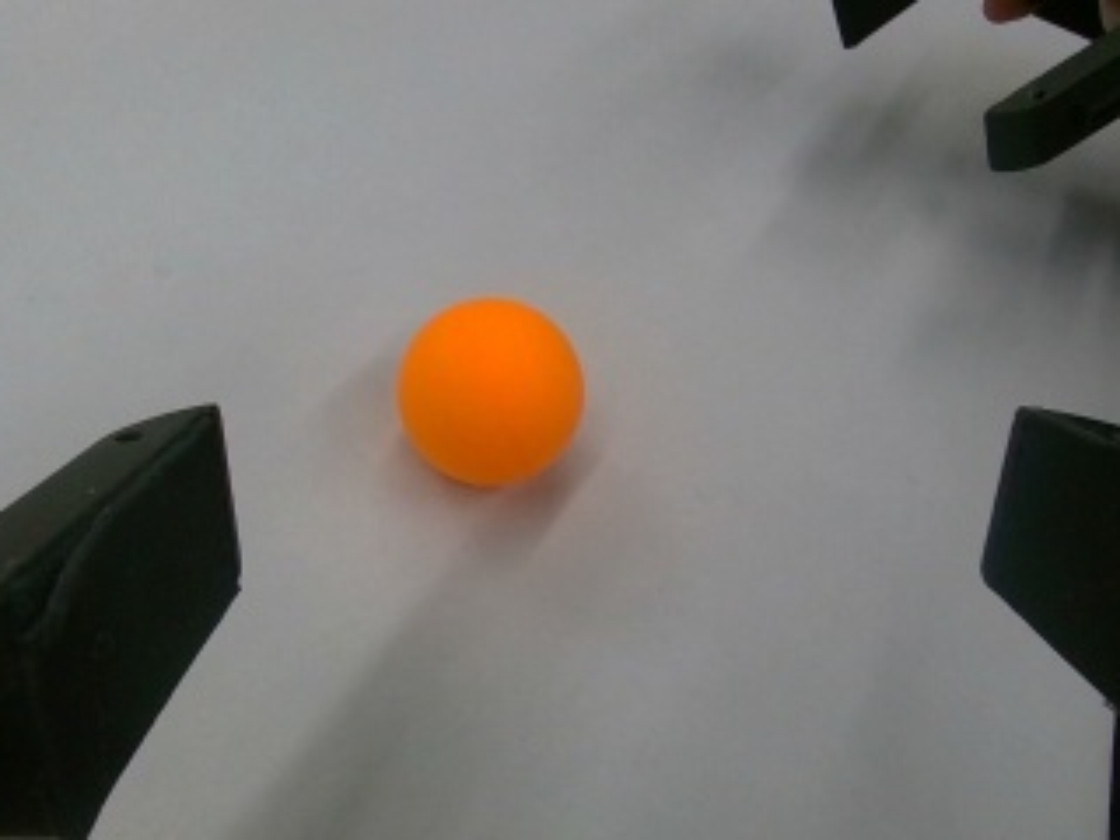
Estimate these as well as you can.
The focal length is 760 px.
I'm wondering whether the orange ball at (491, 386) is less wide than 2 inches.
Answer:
Yes
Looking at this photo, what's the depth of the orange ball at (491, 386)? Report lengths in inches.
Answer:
5.9 inches
